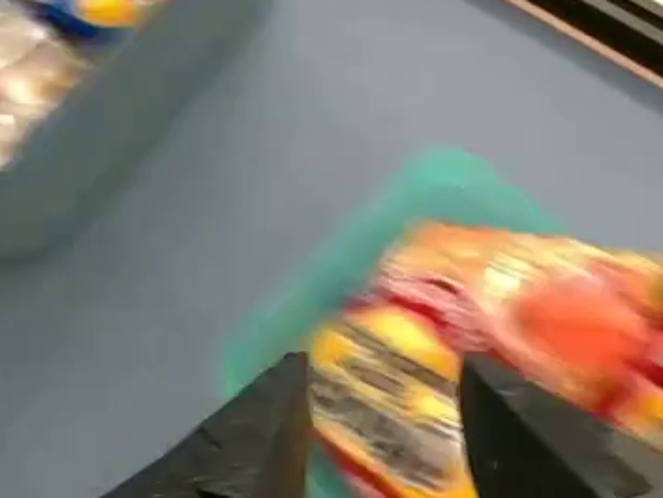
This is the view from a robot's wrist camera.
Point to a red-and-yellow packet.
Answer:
(391, 406)
